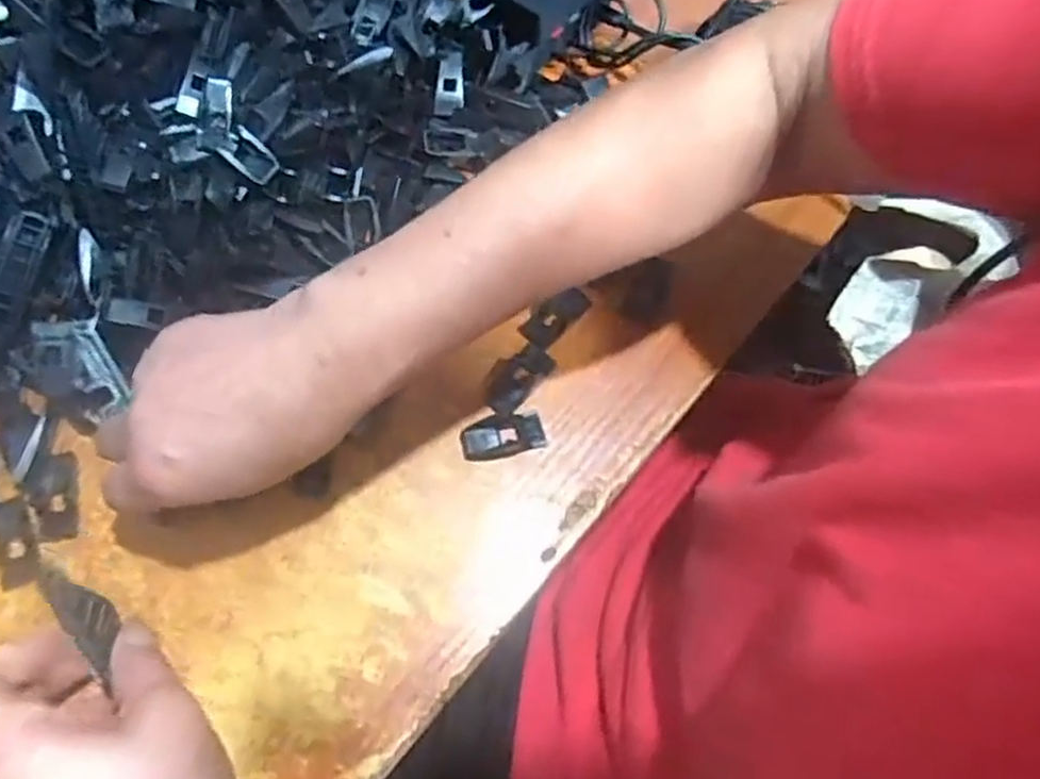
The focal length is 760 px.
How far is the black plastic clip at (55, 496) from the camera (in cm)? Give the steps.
Edges: (50, 452), (52, 541)
Real size ≈ 4.3 cm
Size in the image = √((52 − 50)² + (541 − 452)²) = 89 px
Depth = focal length × real size / size in the image = 760 × 4.3 / 89 = 36.7 cm
